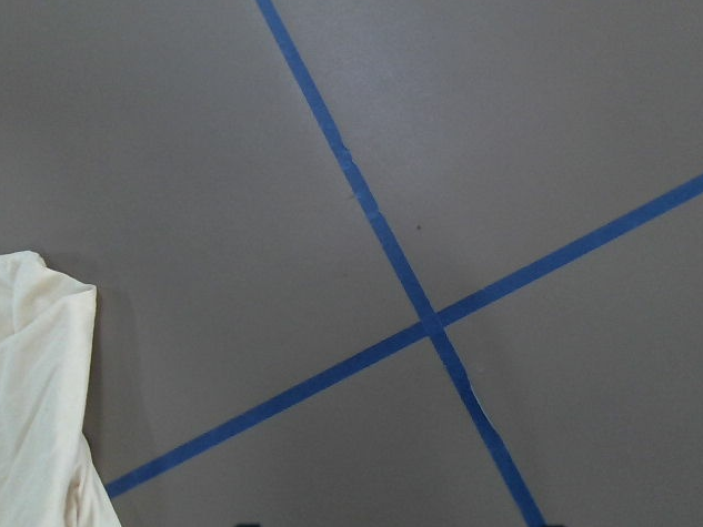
**Question:** Does point (568,418) fall at a range of less than 70 cm from the camera?
**Answer:** Yes.

**Question:** Please compute the straight-line distance between point (452,279) and point (459,421).
**Answer:** ~8.4 cm

**Question:** Is it point (434,419) or point (53,199) that's farther from the camera?
**Answer:** It would be point (53,199).

**Question:** What's the camera's distance to point (389,280)?
**Answer:** The camera is 32.1 cm from point (389,280).

**Question:** Point (207,224) — depth?
**Answer:** Its depth is about 34.6 cm.

**Question:** Straight-line distance, point (389,280) to point (434,419)?
**Answer:** The distance is about 8.8 cm.

**Question:** So how far away from us is point (459,421) in this picture?
**Answer:** It's 30.2 cm away.

**Question:** distance camera point (452,279)
**Answer:** Roughly 31.6 cm from the viewpoint.

